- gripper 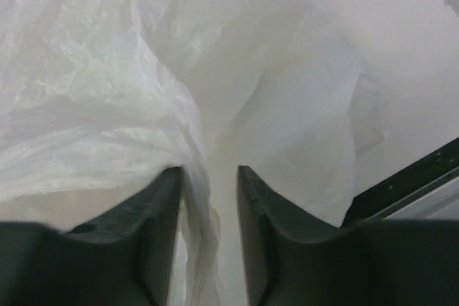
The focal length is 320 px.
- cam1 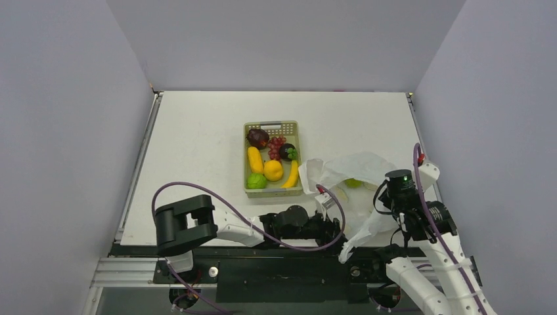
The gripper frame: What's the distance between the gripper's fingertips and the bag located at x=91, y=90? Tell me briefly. 21.9 cm.
